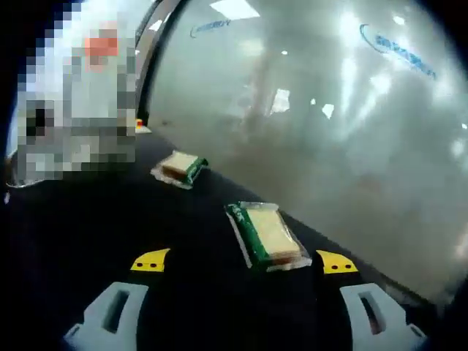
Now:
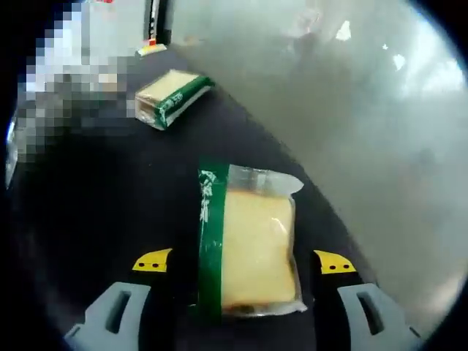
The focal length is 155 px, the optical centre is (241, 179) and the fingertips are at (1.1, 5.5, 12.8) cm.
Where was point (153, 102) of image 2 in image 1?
[178, 170]
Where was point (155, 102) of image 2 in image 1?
[180, 170]
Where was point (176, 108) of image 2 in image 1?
[193, 176]
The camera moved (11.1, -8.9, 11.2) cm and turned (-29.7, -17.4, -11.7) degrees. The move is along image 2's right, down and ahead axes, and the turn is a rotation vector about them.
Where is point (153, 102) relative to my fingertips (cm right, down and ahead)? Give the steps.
In image 1: (178, 170)
Lens distortion: too large to triangulate
Depth by eye ≈ 17.9 cm
Right of the camera ≈ -12.9 cm
Down from the camera ≈ -11.3 cm
Offset = (right, down, depth) - fingertips = (-12.9, -11.3, 17.9) - (1.1, 5.5, 12.8) = (-14.0, -16.8, 5.1) cm
Between the fingers? no
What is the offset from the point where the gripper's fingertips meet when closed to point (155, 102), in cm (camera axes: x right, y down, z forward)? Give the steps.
In image 1: (180, 170)
Lens distortion: too large to triangulate
Depth by eye ≈ 17.9 cm
Right of the camera ≈ -12.4 cm
Down from the camera ≈ -11.2 cm
Offset = (right, down, depth) - fingertips = (-12.4, -11.2, 17.9) - (1.1, 5.5, 12.8) = (-13.5, -16.7, 5.1) cm
Between the fingers? no
